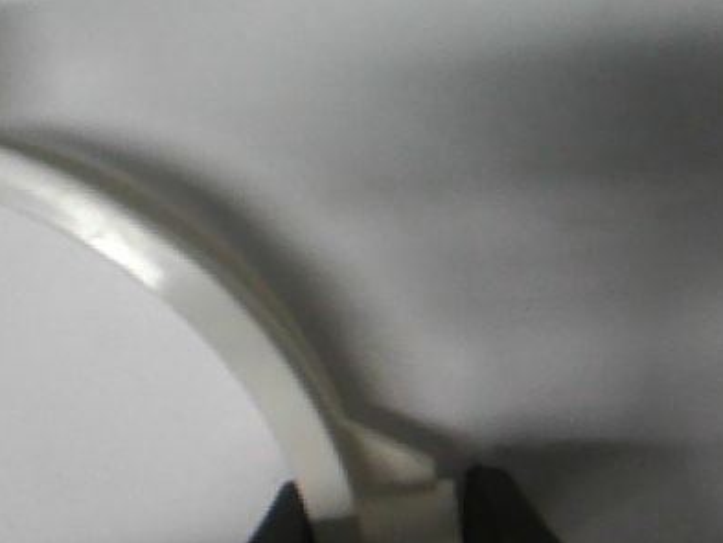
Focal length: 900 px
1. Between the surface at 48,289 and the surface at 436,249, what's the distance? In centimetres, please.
5.4 cm
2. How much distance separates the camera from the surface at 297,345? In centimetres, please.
11.1 cm
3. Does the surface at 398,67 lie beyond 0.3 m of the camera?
nope
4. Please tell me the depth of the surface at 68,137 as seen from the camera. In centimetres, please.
12.4 cm
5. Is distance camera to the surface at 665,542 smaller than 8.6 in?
yep
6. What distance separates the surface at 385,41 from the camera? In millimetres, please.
118 mm
